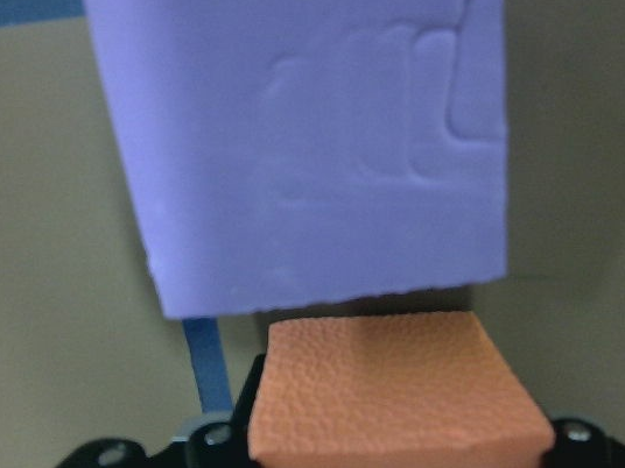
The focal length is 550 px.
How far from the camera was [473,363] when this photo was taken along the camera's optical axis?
12.6cm

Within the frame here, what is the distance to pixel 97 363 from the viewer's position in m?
0.167

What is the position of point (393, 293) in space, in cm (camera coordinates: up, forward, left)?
(-1.7, 15.5, -2.3)

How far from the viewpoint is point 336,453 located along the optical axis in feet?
0.333

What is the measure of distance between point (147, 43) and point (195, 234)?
2.9cm

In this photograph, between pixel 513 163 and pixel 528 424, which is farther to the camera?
pixel 513 163

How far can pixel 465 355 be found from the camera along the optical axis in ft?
0.425

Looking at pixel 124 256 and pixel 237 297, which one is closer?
pixel 237 297

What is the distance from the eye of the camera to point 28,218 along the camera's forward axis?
0.155 m

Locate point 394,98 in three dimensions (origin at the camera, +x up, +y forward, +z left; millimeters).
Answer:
(20, 82, -12)

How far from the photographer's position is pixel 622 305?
0.152 meters

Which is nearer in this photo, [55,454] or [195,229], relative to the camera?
[195,229]

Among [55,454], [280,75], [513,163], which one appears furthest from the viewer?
[55,454]

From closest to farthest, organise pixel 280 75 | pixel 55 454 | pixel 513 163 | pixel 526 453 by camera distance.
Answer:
pixel 280 75 < pixel 526 453 < pixel 513 163 < pixel 55 454

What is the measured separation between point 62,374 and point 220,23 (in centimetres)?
13.0

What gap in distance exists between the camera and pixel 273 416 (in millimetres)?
110

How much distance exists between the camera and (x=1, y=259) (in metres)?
0.159

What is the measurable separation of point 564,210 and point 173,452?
115mm

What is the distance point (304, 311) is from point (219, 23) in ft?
0.307

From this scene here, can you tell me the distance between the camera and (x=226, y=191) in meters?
0.087

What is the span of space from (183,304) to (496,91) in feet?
0.197

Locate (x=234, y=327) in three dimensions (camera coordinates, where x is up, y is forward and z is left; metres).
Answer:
(-0.028, 0.160, 0.023)

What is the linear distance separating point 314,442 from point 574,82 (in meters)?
0.108
